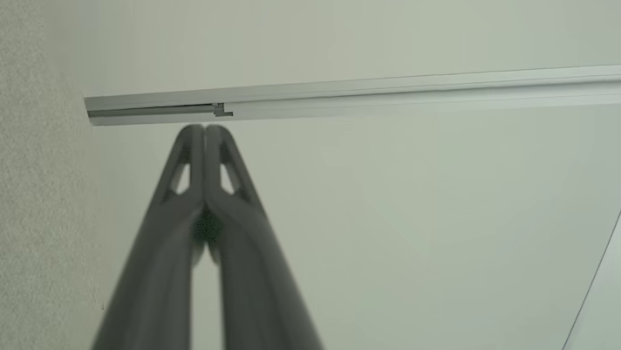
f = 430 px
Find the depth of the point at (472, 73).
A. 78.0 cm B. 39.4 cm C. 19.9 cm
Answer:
A.
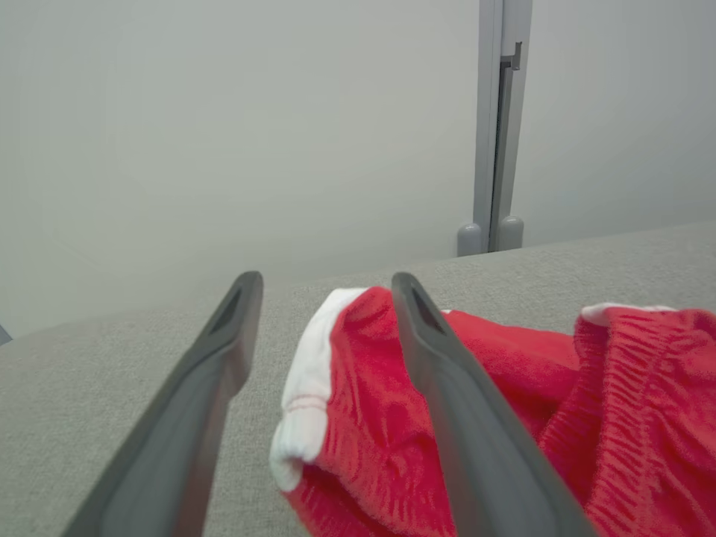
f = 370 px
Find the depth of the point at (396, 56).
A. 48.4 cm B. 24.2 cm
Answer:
A.
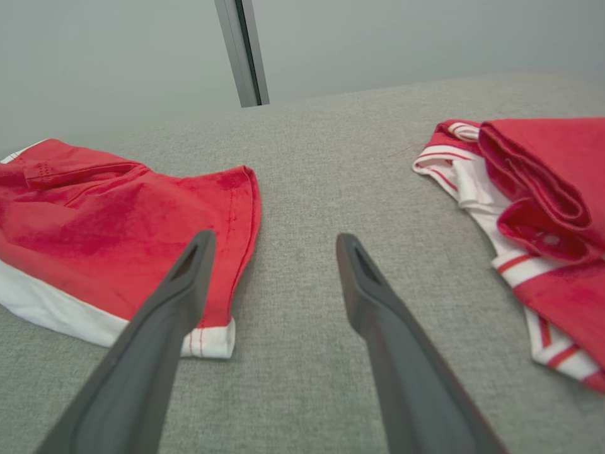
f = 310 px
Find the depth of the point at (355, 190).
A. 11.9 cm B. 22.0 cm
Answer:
B.
